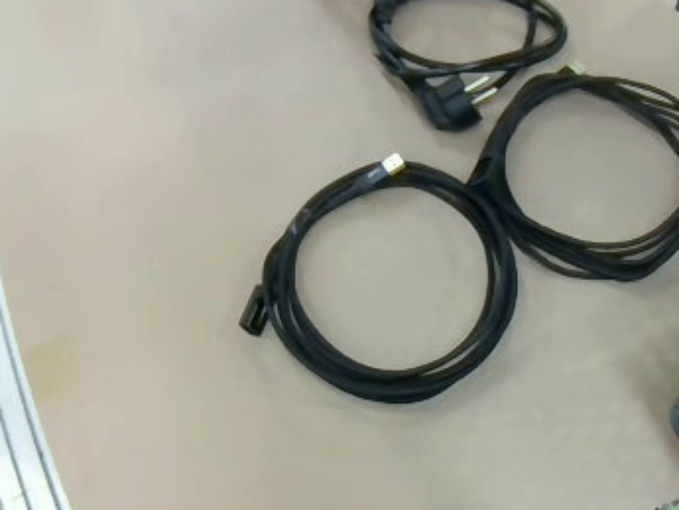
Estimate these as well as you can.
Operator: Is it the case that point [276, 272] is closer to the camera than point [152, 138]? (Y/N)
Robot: Y
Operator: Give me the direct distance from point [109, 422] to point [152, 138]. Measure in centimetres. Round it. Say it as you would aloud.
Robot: twenty-three centimetres
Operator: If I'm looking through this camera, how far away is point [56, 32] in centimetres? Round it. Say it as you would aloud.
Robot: sixty-seven centimetres
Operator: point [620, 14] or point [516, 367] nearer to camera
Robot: point [516, 367]
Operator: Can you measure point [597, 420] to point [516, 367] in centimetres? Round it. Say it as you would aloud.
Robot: six centimetres
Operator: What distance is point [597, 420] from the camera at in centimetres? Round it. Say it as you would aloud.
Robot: thirty-nine centimetres
